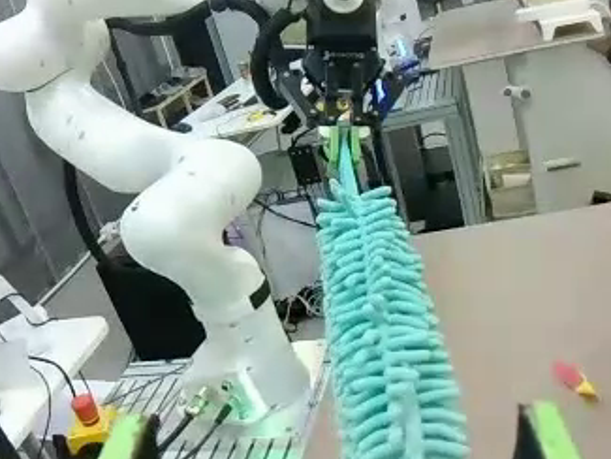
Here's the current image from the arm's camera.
the point at (403, 454) camera depth	36 centimetres
spatial distance the point at (416, 174) to the point at (403, 454)	242 centimetres
the point at (487, 207) depth (from camera)	306 centimetres
